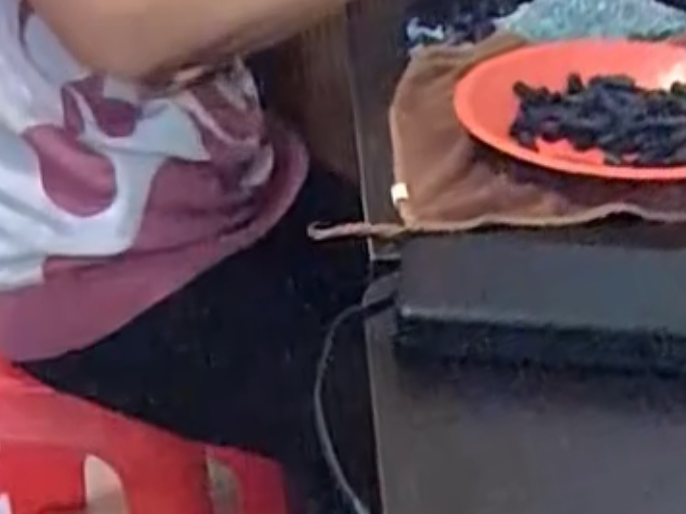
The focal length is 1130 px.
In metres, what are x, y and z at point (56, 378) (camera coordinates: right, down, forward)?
(-0.242, 0.103, 0.960)

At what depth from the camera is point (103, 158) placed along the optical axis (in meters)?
0.908

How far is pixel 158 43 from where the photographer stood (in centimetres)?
92.4

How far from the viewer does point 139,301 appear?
3.026ft

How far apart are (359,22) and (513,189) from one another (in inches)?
14.66

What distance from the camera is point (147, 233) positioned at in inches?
37.38

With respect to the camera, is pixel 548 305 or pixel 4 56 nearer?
pixel 548 305

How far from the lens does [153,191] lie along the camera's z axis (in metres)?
0.945

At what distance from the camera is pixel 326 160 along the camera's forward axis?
1072 millimetres

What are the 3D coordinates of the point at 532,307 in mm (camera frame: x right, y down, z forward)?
(83, 22, 501)

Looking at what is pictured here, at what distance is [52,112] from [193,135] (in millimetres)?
124

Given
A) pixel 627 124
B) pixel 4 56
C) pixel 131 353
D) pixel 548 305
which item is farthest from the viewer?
pixel 131 353

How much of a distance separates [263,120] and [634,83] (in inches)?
15.59

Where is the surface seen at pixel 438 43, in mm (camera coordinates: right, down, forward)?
(74, -167, 881)

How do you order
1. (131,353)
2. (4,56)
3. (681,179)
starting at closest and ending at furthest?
(681,179), (4,56), (131,353)

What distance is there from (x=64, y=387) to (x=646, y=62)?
0.542 m

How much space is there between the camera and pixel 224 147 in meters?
0.982

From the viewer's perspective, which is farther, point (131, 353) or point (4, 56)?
point (131, 353)

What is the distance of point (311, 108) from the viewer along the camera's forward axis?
1.023 m

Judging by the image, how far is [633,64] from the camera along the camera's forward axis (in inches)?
29.54

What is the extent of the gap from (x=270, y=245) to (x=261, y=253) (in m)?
0.010

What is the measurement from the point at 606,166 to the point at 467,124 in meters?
0.087
